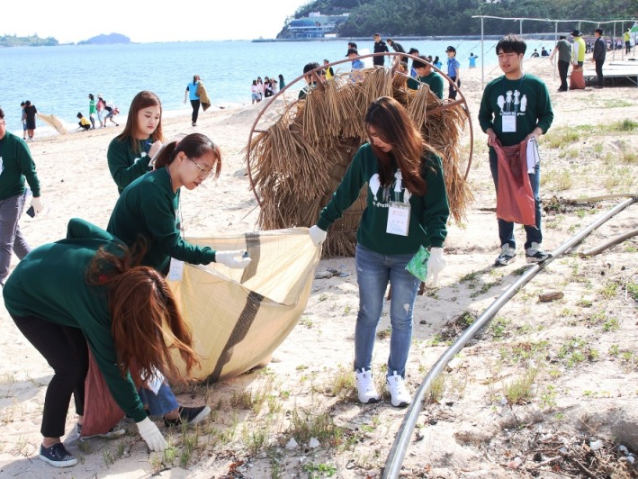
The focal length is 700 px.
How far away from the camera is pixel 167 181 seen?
336 centimetres

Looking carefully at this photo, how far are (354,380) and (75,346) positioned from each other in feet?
4.99

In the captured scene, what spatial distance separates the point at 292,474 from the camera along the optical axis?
321cm

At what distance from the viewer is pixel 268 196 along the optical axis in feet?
21.6

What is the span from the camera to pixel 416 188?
3.43m

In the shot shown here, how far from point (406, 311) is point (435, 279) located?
0.73 ft

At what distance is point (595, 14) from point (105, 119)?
54.5 m

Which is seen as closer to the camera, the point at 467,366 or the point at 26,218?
the point at 467,366

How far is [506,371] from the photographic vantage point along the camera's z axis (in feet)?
13.0

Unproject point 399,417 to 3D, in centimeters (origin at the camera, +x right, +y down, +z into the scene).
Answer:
(41, 91, 361)

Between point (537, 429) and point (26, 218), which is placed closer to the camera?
point (537, 429)

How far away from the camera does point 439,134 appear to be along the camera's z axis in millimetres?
6503

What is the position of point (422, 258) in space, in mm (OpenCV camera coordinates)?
(510, 95, 3470)

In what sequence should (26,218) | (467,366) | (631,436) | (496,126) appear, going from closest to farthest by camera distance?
(631,436)
(467,366)
(496,126)
(26,218)

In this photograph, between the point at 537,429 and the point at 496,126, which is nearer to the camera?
the point at 537,429

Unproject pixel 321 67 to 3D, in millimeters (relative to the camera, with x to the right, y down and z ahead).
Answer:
(22, -1373, 5617)

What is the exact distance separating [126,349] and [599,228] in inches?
186

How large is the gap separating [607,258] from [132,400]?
391cm

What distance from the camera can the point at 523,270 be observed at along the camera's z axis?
18.2 ft

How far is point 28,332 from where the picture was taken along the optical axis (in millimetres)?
3221

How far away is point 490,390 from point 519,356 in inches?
18.7

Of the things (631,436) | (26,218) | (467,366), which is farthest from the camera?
(26,218)

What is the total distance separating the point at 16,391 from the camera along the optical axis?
4313 millimetres
